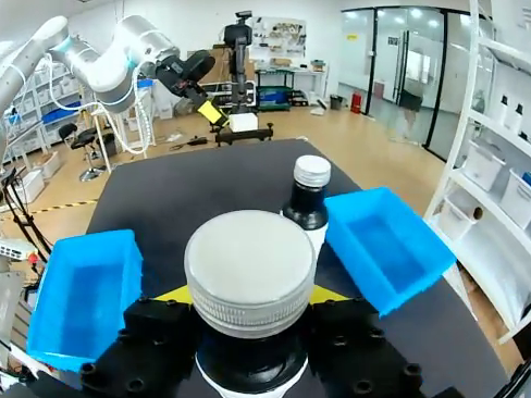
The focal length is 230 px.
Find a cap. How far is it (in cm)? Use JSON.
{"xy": [313, 169], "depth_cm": 23.8}
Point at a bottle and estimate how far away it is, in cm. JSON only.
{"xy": [304, 209], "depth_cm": 26.3}
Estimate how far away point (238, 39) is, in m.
1.98
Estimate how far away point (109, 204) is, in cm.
49.2
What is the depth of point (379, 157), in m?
2.48
